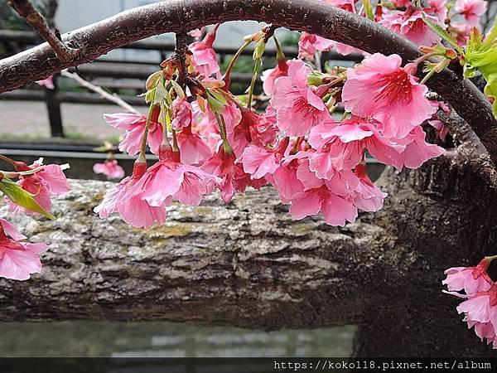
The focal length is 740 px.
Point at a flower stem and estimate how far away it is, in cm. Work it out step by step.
Position in the image: (146, 134)
Opposite edges: (141, 160), (151, 104)
Span in pixels = √((151 − 141)² + (160 − 104)²) = 57 px
Physical span ≈ 2.1 cm
Distance = focal length × physical span / span in pixels = 740 × 2.1 / 57 = 27.3 cm
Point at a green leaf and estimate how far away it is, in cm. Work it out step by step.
Position in the image: (442, 33)
Opposite edges: (422, 16), (463, 52)
Span in pixels = √((463 − 422)² + (52 − 16)²) = 55 px
Physical span ≈ 2.0 cm
Distance = focal length × physical span / span in pixels = 740 × 2.0 / 55 = 26.9 cm
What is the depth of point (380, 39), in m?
0.274
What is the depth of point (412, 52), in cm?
27.4
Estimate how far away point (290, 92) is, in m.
0.280
